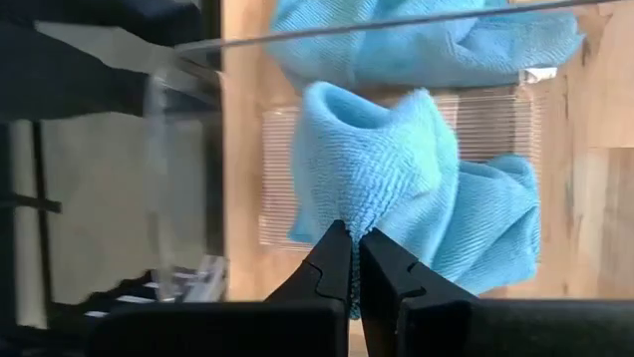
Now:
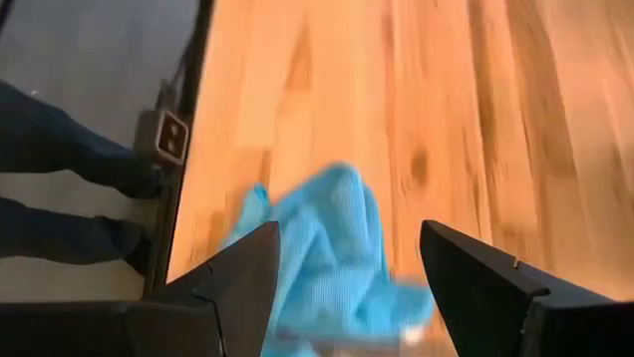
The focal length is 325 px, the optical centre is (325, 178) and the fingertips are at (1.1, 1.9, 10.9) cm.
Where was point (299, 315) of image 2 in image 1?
[387, 48]
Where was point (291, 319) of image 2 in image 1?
[376, 57]
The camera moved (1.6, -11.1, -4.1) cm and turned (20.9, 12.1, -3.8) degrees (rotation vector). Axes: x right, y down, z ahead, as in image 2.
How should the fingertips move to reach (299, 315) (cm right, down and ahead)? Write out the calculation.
Same point in image 1: (387, 48)
Lens distortion: small
Without the rotation = (387, 48) rotated by (-20.9, -12.1, 3.8) degrees = (319, 176)
Shift in y = 176 − 315 = -139 px
Pixels from centre = 176 − 178 = -2 px
Depth = (focal length × move down − pixels from centre × move ahead) / shift = (325 × (-11.1) − (-2) × (-4.1)) / (-139) = (-3607.5 − 8.2) / (-139) = -3615.7 / (-139) = 26.0 cm
Right of the camera = (x − centre x) × depth / focal length = (299 − 325) × 26.0 / 325 = -2.1 cm
Down from the camera = (y − centre y) × depth / focal length = (315 − 178) × 26.0 / 325 = 11.0 cm
Offset = (right, down, depth) − fingertips = (-2.1, 11.0, 26.0) − (1.1, 1.9, 10.9) = (-3.2, 9.1, 15.1) cm
Would closing now pinch that exact spot? no
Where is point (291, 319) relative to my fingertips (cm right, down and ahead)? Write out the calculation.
Same point in image 1: (376, 57)
Lens distortion: small
Without the rotation = (376, 57) rotated by (-20.9, -12.1, 3.8) degrees = (309, 183)
Shift in y = 183 − 319 = -136 px
Pixels from centre = 183 − 178 = 5 px
Depth = (focal length × move down − pixels from centre × move ahead) / shift = (325 × (-11.1) − 5 × (-4.1)) / (-136) = (-3607.5 − (-20.5)) / (-136) = -3587 / (-136) = 26.4 cm
Right of the camera = (x − centre x) × depth / focal length = (291 − 325) × 26.4 / 325 = -2.8 cm
Down from the camera = (y − centre y) × depth / focal length = (319 − 178) × 26.4 / 325 = 11.5 cm
Offset = (right, down, depth) − fingertips = (-2.8, 11.5, 26.4) − (1.1, 1.9, 10.9) = (-3.9, 9.6, 15.5) cm
Would closing now pinch that exact spot? no
